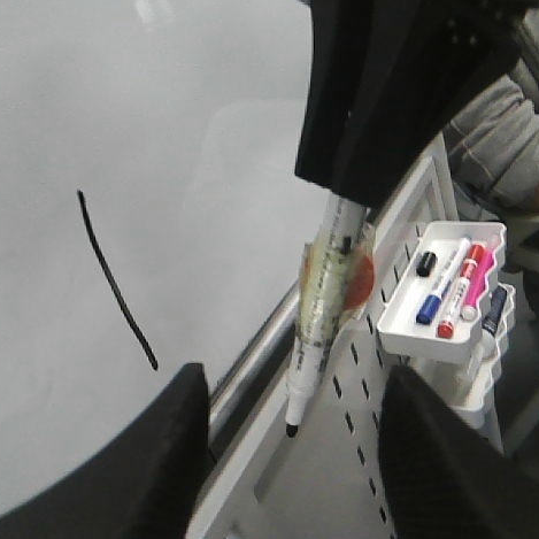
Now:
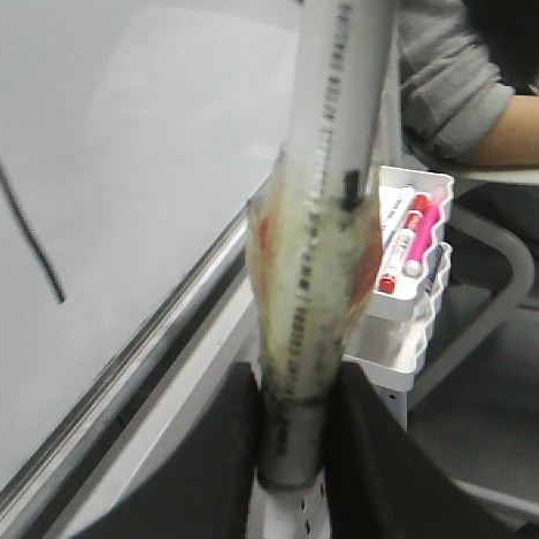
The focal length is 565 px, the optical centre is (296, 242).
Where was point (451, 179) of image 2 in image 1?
[503, 227]
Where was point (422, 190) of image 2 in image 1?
[477, 239]
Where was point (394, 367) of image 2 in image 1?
[465, 406]
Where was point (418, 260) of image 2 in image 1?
[473, 305]
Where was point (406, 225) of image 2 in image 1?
[462, 274]
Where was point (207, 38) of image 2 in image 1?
[254, 156]
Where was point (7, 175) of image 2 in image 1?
[118, 282]
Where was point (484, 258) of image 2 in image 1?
out of view
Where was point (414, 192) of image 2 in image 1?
[469, 242]
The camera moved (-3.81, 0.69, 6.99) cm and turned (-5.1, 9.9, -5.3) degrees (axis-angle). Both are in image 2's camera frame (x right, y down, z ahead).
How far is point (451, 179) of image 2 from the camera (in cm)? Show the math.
In image 1: (503, 227)
Lens distortion: small
With the camera's turn undone = (503, 227) rotated by (5.1, -9.9, 5.3) degrees = (401, 192)
Disparity in x = 401 - 451 = -50 px
Pixels from centre = 401 - 296 = 105 px
Depth = (focal length * move right - pixels from centre * move ahead) / disparity = (565 * (-3.81) - 105 * 6.99) / (-50) = (-2152.65 - 733.95) / (-50) = -2886.6 / (-50) = 57.7 cm
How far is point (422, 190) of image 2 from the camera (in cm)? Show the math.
In image 1: (477, 239)
Lens distortion: small
With the camera's turn undone = (477, 239) rotated by (5.1, -9.9, 5.3) degrees = (376, 201)
Disparity in x = 376 - 422 = -46 px
Pixels from centre = 376 - 296 = 80 px
Depth = (focal length * move right - pixels from centre * move ahead) / disparity = (565 * (-3.81) - 80 * 6.99) / (-46) = (-2152.65 - 559.2) / (-46) = -2711.85 / (-46) = 59.0 cm
